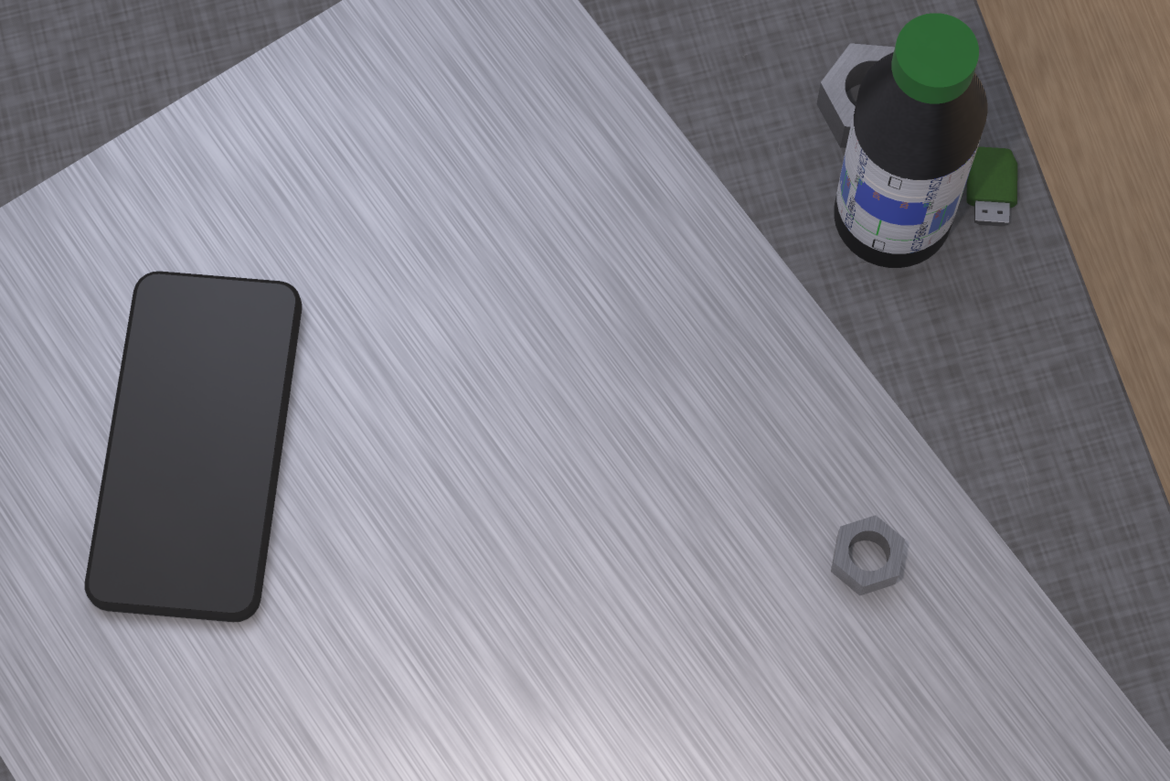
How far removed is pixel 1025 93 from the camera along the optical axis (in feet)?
6.255

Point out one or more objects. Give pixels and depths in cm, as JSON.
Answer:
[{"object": "nut", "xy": [876, 535], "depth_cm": 94.8}, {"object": "bottle", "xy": [911, 144], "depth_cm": 89.7}]

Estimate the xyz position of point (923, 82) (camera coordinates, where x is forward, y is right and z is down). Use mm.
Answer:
(867, 121, -110)

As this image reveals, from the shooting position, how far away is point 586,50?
3.387 ft

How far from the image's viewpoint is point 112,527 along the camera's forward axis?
0.953 m

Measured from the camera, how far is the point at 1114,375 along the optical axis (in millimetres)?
981

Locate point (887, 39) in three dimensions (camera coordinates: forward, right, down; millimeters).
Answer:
(1033, 129, -149)

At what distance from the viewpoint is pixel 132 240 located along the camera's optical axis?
100.4 centimetres

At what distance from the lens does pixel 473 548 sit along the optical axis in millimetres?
958

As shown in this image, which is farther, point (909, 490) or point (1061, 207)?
point (1061, 207)

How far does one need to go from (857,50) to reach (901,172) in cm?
11.2

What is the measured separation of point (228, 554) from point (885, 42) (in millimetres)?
352

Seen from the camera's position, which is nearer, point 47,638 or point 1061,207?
point 47,638

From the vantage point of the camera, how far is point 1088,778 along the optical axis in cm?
92.5

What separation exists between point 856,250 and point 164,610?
0.314 meters

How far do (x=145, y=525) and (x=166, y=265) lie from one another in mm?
114

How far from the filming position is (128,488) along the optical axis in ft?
3.146
